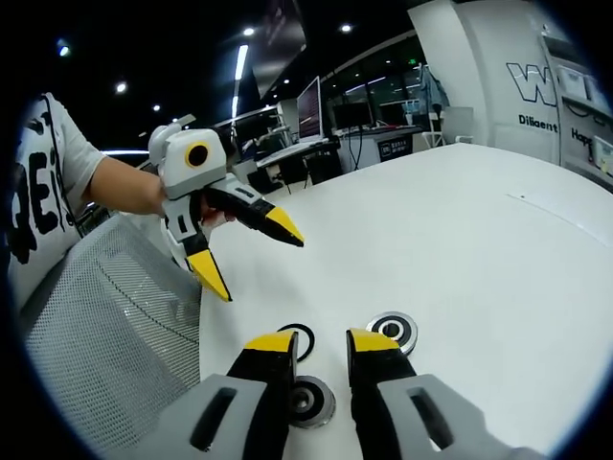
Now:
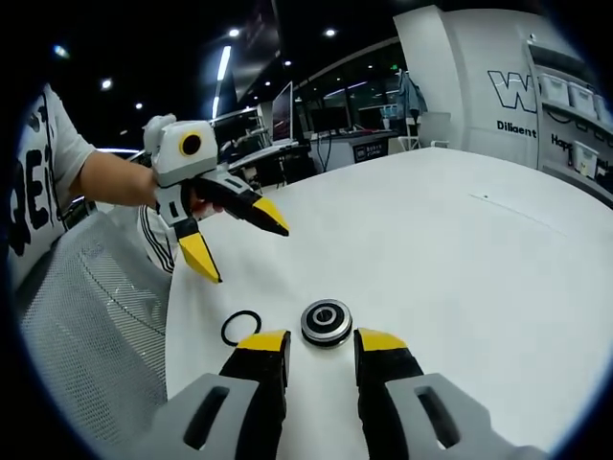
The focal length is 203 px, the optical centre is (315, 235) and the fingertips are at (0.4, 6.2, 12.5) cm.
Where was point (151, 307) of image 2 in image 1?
[176, 307]
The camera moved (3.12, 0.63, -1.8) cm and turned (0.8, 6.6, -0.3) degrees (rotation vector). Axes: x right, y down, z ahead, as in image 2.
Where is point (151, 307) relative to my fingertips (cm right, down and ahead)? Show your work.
In image 1: (176, 307)
Lens distortion: too large to triangulate
Estimated depth: about 19.9 cm
Right of the camera: about -22.7 cm
Down from the camera: about 10.0 cm
Offset = (right, down, depth) - fingertips = (-22.7, 10.0, 19.9) - (0.4, 6.2, 12.5) = (-23.1, 3.8, 7.4) cm
Would the fingertips close on that exact spot? no
